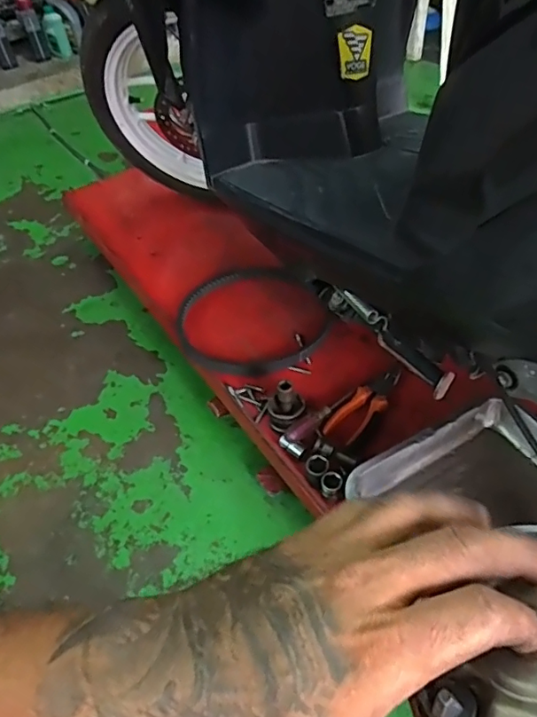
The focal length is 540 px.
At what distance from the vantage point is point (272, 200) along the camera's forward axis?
0.642 metres

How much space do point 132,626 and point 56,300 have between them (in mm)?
1163

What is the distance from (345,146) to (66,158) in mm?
1277

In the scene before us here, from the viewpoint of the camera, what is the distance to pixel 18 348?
1150 millimetres

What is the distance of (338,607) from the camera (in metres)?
0.194

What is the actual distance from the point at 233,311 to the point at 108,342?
1.027 feet

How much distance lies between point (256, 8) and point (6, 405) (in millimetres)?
807

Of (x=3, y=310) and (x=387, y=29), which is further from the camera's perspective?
(x=3, y=310)

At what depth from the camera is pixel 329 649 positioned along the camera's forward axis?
18.7cm

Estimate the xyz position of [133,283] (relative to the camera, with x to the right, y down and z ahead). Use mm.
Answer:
(-289, -160, 1154)

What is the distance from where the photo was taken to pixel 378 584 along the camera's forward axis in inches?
7.93

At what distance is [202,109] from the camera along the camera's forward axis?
721 mm

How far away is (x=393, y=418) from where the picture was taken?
78.1 centimetres

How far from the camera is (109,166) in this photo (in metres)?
1.744

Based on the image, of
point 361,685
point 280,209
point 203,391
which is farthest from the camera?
point 203,391

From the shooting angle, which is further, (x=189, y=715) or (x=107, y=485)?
(x=107, y=485)

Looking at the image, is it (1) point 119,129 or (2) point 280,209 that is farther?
(1) point 119,129

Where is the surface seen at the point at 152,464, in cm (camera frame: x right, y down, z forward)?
(-19.8, 18.1, 92.2)

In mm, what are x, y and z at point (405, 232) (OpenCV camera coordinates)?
(123, -113, 484)

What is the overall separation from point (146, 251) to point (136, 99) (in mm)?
291

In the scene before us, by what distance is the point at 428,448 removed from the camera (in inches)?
26.58

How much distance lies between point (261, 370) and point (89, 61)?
2.097 ft

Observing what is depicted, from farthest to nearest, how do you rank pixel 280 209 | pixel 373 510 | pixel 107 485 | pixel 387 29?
pixel 107 485 → pixel 387 29 → pixel 280 209 → pixel 373 510
